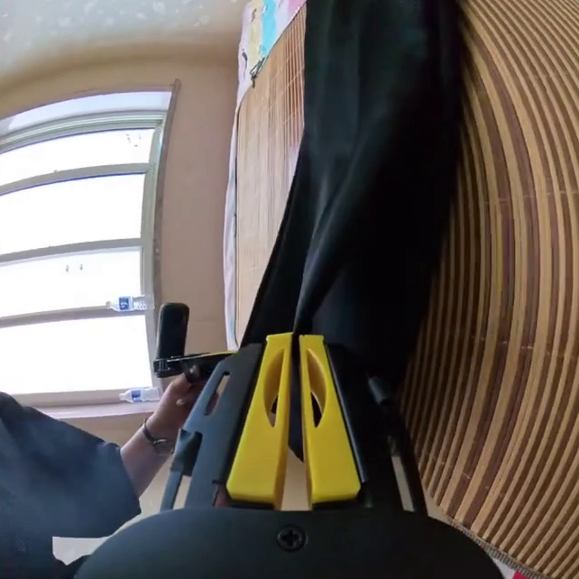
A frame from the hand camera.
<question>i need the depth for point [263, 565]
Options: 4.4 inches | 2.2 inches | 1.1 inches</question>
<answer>1.1 inches</answer>
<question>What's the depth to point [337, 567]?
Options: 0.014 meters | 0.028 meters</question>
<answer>0.028 meters</answer>
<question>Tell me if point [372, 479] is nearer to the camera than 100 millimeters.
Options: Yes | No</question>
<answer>Yes</answer>
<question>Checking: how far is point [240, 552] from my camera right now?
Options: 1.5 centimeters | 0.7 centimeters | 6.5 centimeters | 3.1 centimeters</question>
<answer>3.1 centimeters</answer>
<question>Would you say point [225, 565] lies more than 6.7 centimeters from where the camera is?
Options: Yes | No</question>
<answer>No</answer>
